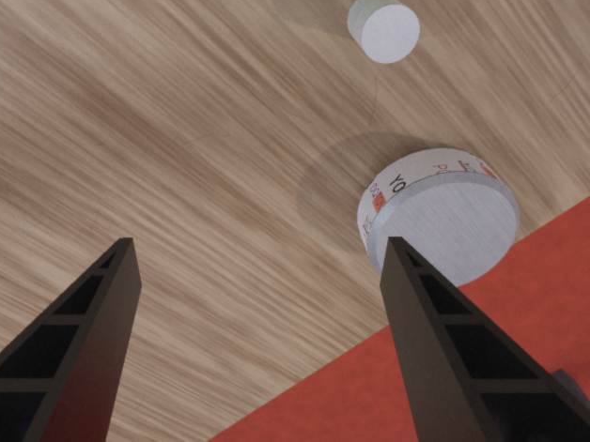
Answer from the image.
| fingertips → the can at pixel 441,212 (millimeters) | 167 |
| the cylinder at pixel 382,26 sideways distance from gripper (millimeters) | 53 right |
| the point at 497,197 from gripper fingertips (millimeters) | 182 |
| gripper tip distance to the point at 204,16 (millimeters) | 153 |
| forward gap from the fingertips along the approach axis to the cylinder at pixel 382,26 (millimeters) | 119 |
